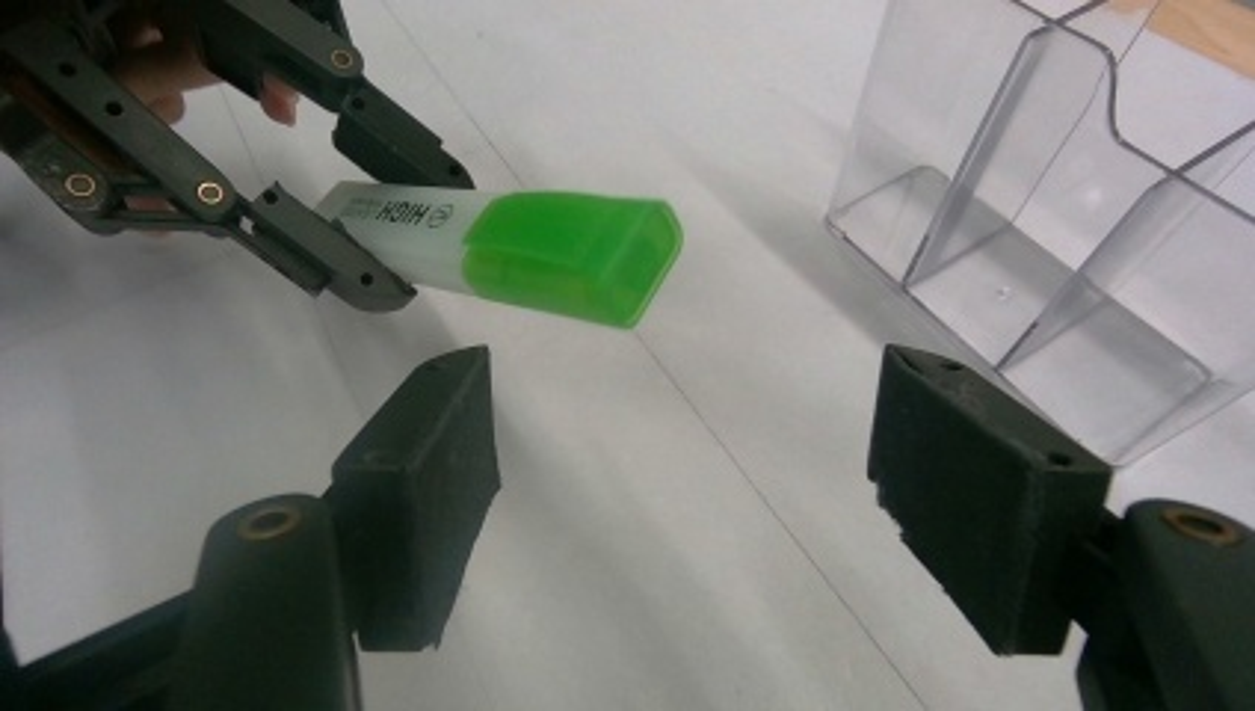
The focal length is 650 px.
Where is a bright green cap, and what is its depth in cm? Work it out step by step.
Pixel: (575, 259)
Endpoints: (561, 311), (580, 194)
Size in pixels = sqrt((580 - 561)^2 + (311 - 194)^2) = 119 px
Real size ≈ 2.3 cm
Distance from the camera = focal length * real size / size in pixels = 650 * 2.3 / 119 = 12.6 cm
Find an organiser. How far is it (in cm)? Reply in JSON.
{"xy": [1070, 208], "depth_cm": 15.8}
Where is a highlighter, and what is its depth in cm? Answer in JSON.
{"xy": [510, 244], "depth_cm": 12.6}
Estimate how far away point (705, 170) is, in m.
0.267
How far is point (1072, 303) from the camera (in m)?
0.172
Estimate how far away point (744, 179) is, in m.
0.263
